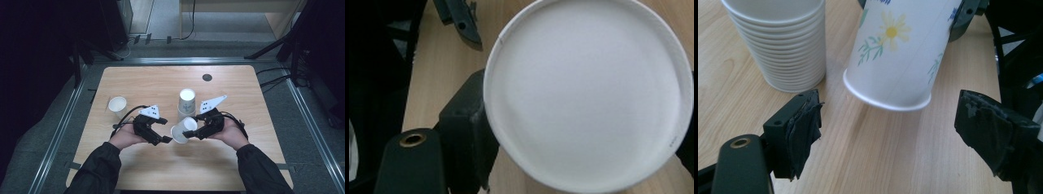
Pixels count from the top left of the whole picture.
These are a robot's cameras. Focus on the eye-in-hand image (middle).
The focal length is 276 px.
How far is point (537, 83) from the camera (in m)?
0.079
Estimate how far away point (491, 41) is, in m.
0.308
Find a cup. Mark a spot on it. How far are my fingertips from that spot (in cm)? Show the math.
Where the fingertips would meet: at (581, 92), depth: about 11.2 cm
Cup: at (590, 90), depth: about 7.8 cm
Ahead = object depth - fingertip depth = 7.8 - 11.2 = -3.4 cm
Right of the fingertips: about 0.0 cm
Down from the fingertips: about -0.3 cm
Total distance = sqrt(ahead^2 + right^2 + down^2) = sqrt((-3.4)^2 + 0.0^2 + (-0.3)^2) = 3.4 cm
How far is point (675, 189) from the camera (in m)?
0.176
